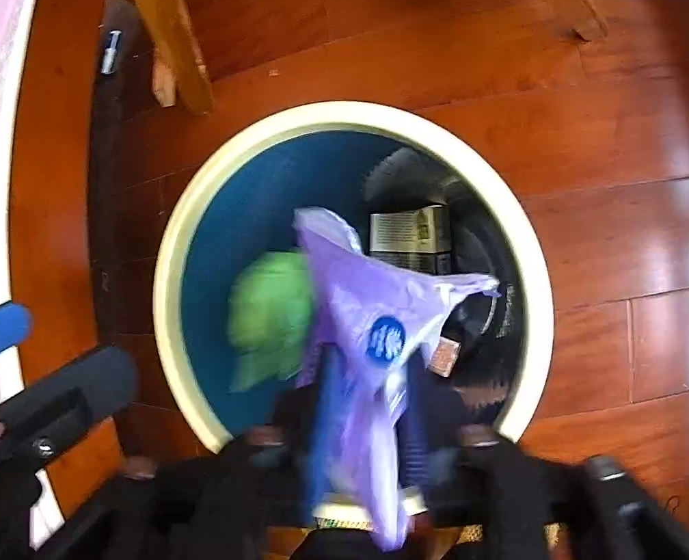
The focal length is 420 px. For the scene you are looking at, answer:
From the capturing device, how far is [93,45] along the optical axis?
0.428 metres

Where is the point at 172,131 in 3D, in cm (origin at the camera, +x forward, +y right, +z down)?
(54.3, -25.0, -20.7)

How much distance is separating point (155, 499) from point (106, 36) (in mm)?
807

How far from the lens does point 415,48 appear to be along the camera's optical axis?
0.424 metres

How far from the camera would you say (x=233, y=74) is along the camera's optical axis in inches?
19.86

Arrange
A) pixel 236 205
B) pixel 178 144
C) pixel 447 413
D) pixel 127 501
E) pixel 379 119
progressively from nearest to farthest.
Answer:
pixel 127 501 → pixel 447 413 → pixel 379 119 → pixel 236 205 → pixel 178 144

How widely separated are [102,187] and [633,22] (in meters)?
0.792

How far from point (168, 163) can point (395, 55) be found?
34.4 centimetres

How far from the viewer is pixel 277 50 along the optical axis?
48.1 centimetres

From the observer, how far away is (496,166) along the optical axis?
1.342 ft

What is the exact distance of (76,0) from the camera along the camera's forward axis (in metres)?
0.381

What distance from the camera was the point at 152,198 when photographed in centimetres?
55.9

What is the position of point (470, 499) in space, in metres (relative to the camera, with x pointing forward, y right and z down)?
(0.074, 0.025, 0.045)

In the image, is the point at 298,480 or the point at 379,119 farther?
the point at 379,119

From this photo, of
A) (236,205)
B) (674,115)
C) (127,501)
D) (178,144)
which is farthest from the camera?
(178,144)

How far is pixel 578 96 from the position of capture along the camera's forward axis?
0.370m

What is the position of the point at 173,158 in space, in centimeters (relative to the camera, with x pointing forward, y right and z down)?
(54.3, -24.3, -16.5)

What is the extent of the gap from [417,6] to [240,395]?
17.89 inches

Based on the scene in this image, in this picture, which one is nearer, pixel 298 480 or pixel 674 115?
pixel 298 480

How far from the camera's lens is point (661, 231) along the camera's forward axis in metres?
0.353

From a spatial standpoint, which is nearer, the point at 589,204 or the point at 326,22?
the point at 589,204

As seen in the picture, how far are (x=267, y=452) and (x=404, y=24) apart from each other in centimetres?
48.5

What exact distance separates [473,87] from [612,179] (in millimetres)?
182
